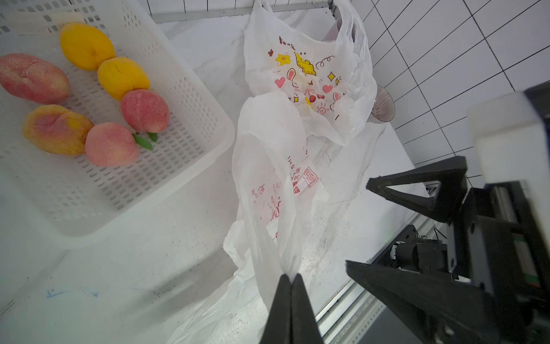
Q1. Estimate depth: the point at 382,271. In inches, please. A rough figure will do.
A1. Roughly 5 in.

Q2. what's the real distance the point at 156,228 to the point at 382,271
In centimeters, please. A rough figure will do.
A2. Somewhere around 37 cm.

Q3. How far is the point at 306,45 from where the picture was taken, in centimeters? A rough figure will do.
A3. The depth is 52 cm.

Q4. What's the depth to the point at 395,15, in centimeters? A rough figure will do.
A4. It's 57 cm away.

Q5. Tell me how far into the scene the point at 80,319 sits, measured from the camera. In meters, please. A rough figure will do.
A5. Somewhere near 0.29 m.

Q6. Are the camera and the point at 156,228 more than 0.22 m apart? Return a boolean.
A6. True

